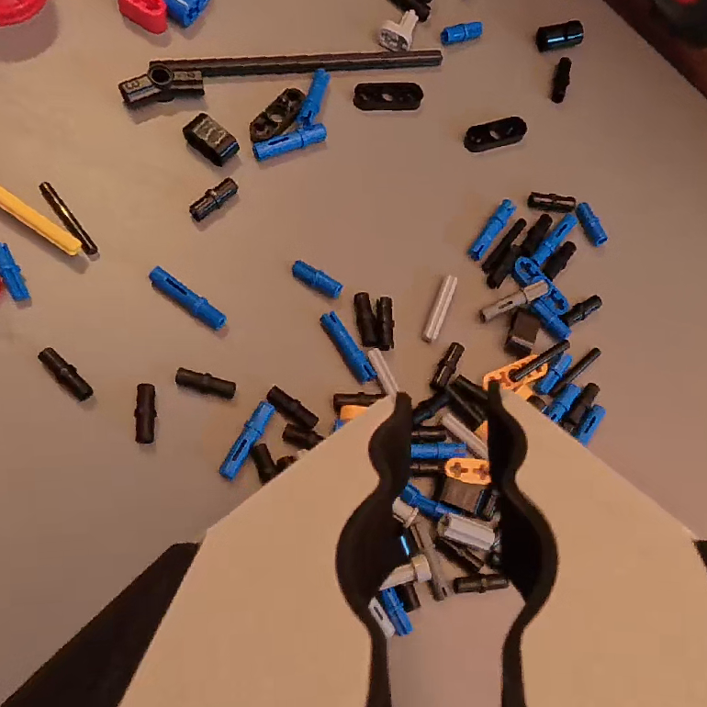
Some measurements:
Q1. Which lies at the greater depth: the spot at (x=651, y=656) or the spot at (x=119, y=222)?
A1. the spot at (x=119, y=222)

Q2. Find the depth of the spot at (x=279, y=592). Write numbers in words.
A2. eighty-four millimetres

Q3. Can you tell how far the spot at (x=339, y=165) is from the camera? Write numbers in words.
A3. two hundred fifty-five millimetres

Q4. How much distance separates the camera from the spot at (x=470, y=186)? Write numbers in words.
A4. two hundred fifty-nine millimetres

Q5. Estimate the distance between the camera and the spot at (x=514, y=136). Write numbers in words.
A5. two hundred sixty-five millimetres

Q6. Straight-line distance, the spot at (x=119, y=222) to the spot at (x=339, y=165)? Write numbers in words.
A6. seventy millimetres

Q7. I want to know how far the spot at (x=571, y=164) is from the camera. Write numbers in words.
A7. two hundred sixty-nine millimetres

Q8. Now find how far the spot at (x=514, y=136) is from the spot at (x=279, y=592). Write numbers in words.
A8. two hundred seventeen millimetres

